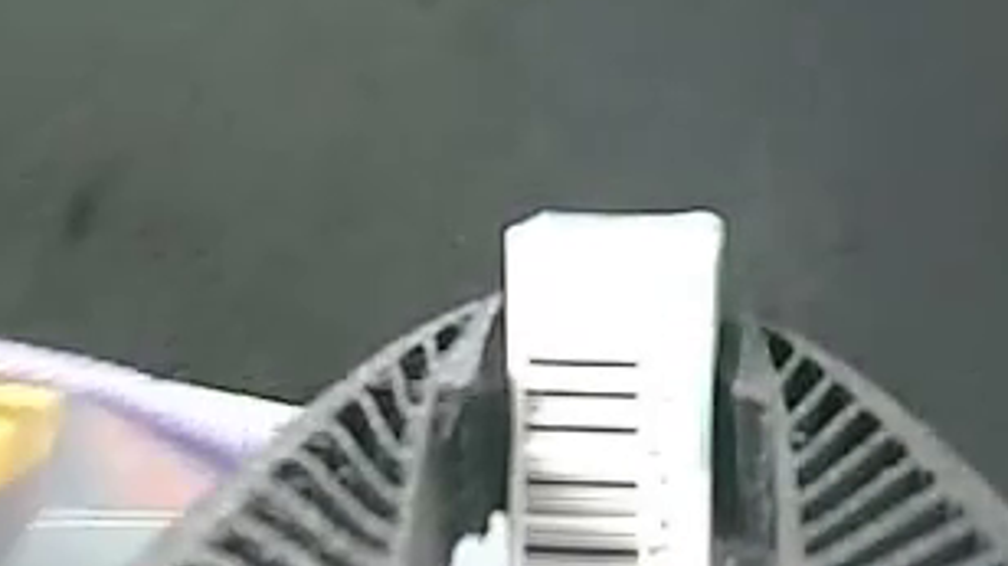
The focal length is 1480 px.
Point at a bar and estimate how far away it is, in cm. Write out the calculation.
Location: (620, 462)
Opposite edges: (508, 557), (711, 557)
Span in the image = 711 − 508 = 203 px
True span ≈ 1.7 cm
Depth = focal length × true span / span in the image = 1480 × 1.7 / 203 = 12.4 cm
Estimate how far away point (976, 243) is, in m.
0.416
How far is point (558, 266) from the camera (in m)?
0.126
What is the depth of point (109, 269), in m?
0.419
